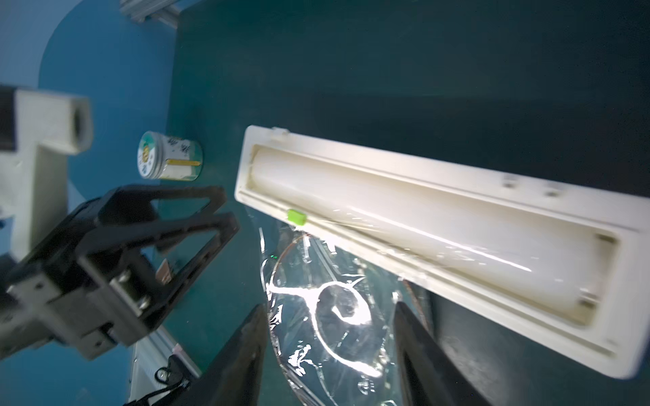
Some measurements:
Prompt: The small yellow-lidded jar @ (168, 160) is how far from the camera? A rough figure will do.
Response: 44 centimetres.

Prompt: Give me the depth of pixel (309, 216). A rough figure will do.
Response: 23 centimetres.

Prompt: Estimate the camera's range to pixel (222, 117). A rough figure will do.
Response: 45 centimetres.

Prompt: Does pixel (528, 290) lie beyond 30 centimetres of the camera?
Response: Nope.

